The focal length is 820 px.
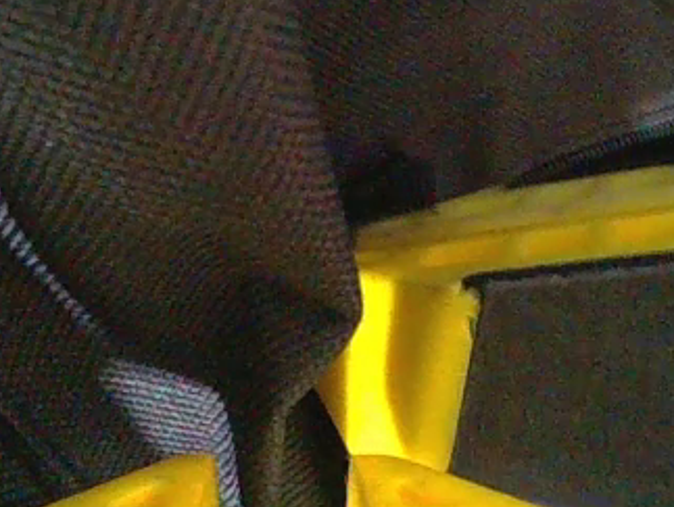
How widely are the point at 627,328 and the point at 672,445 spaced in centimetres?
1.4

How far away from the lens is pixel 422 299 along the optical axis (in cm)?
9.7

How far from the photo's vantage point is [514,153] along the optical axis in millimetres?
149

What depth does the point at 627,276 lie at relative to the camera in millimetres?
88

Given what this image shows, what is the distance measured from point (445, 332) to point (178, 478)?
3.4cm

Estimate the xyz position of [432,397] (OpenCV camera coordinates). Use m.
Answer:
(0.011, 0.017, 0.098)

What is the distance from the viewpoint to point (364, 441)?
0.345ft

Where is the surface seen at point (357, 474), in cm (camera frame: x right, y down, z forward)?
(0.2, 2.3, 8.8)

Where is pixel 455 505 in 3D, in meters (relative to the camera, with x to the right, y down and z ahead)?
(0.011, 0.024, 0.080)

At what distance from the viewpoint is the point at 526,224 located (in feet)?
0.369

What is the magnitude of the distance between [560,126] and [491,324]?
0.234ft

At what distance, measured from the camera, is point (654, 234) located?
4.02 inches

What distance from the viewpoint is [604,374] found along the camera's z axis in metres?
0.092

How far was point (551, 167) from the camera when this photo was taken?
0.504 feet

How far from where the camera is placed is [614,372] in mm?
91

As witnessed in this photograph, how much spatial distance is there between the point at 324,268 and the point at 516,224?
0.031 metres

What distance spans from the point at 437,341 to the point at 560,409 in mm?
15

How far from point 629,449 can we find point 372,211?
0.060 meters
